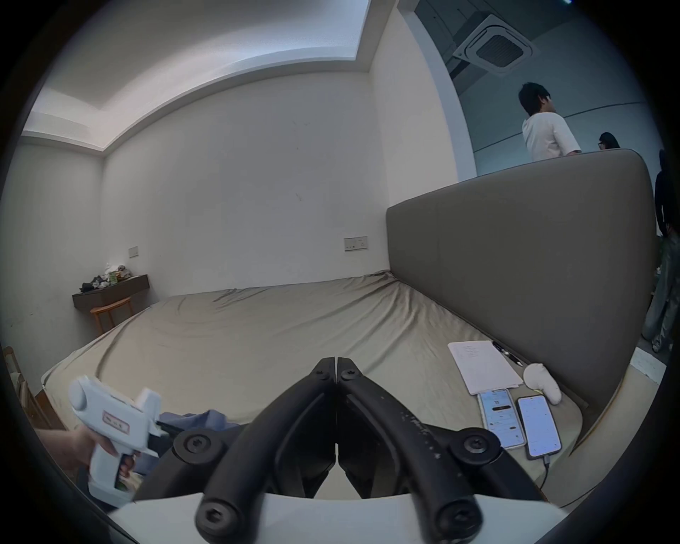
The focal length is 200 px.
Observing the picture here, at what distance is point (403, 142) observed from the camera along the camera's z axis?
1012 millimetres

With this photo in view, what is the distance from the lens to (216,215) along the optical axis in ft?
4.43

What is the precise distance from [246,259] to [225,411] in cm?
125.9

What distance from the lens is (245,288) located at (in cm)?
147.8

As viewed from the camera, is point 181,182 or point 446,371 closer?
point 446,371

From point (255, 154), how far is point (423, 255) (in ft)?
4.56

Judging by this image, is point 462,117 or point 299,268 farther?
point 299,268

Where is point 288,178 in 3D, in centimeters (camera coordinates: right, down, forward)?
(-38.1, -69.9, 135.7)

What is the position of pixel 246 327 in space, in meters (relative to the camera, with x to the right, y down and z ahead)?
(-0.409, 0.239, 0.795)

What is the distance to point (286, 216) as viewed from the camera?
1409 mm

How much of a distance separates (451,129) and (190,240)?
6.201 feet

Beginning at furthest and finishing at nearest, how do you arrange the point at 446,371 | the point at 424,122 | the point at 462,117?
the point at 424,122 → the point at 462,117 → the point at 446,371

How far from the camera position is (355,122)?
4.294ft

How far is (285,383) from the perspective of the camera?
17.95 inches

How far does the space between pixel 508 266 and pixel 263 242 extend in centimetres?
145.7

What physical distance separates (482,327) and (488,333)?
0.03 m

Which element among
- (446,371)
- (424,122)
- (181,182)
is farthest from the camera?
(181,182)

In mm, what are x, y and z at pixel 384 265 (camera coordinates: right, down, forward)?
(342, -58, 1540)

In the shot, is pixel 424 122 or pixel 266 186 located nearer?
pixel 424 122

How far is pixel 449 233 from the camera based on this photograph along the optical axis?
67.2 centimetres

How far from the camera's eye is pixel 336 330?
2.353 ft

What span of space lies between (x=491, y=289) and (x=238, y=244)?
1.56 metres

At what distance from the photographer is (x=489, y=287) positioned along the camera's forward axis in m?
0.49
